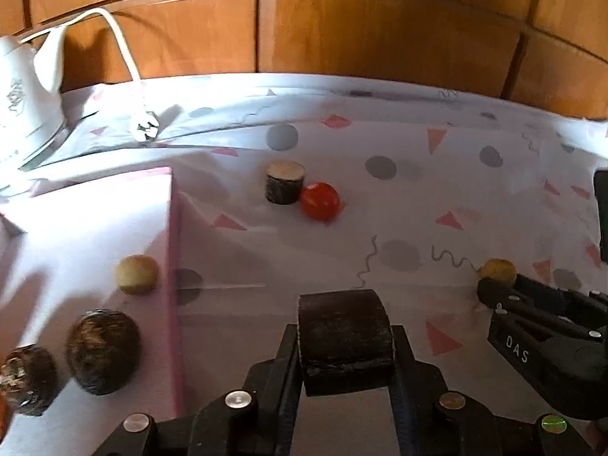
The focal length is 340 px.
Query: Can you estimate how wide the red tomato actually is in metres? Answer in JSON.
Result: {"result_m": 0.030}
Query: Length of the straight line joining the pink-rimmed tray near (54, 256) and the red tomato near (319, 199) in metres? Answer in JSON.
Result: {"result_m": 0.219}
